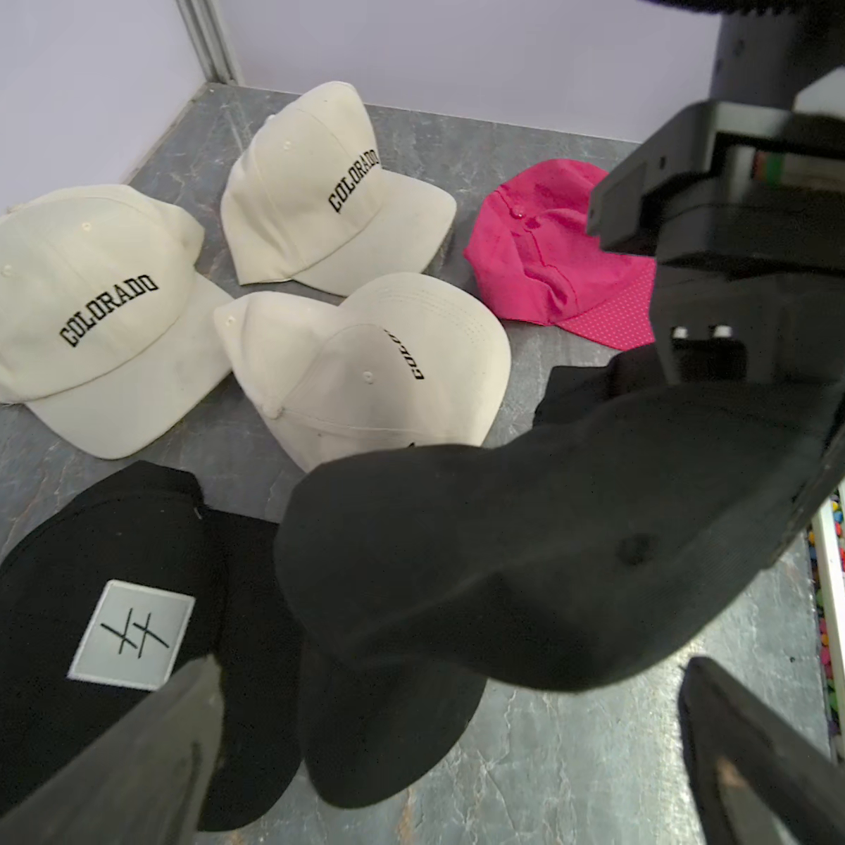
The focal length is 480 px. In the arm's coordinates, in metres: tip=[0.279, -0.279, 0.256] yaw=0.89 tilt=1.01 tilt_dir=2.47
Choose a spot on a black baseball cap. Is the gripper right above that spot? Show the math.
Black baseball cap: pixel (136, 585)
Where the gripper would land: (453, 712)
Error right in the image ≈ -0.188 m
Error up in the image ≈ 0.062 m
Image right, in the arm's axes = (cos(yaw), sin(yaw)) = (cos(0.89), sin(0.89)) = (0.629, 0.777)
Image up, in the arm's axes = (-sin(yaw), cos(yaw)) = (-0.777, 0.629)
Move = error right * image right + error up * image up = -0.188 * (0.629, 0.777) + 0.062 * (-0.777, 0.629) = (-0.166, -0.107) m
New position = tip + move = (0.279, -0.279) + (-0.166, -0.107) = (0.113, -0.386) m
Length of the move = sqrt((-0.166)^2 + (-0.107)^2) = 0.197 m
Lined up (within 0.02 m)? 0.197 >= 0.02, so no
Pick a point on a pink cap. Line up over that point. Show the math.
Pink cap: pixel (549, 279)
Where the gripper would land: (453, 712)
Error right in the image ≈ 0.095 m
Error up in the image ≈ 0.315 m
Image right, in the arm's axes = (cos(yaw), sin(yaw)) = (cos(0.89), sin(0.89)) = (0.629, 0.777)
Image up, in the arm's axes = (-sin(yaw), cos(yaw)) = (-0.777, 0.629)
Move = error right * image right + error up * image up = 0.095 * (0.629, 0.777) + 0.315 * (-0.777, 0.629) = (-0.185, 0.272) m
New position = tip + move = (0.279, -0.279) + (-0.185, 0.272) = (0.094, -0.007) m
Length of the move = sqrt((-0.185)^2 + 0.272^2) = 0.329 m
Lined up before the move (within 0.02 m)? 0.329 >= 0.02, so no
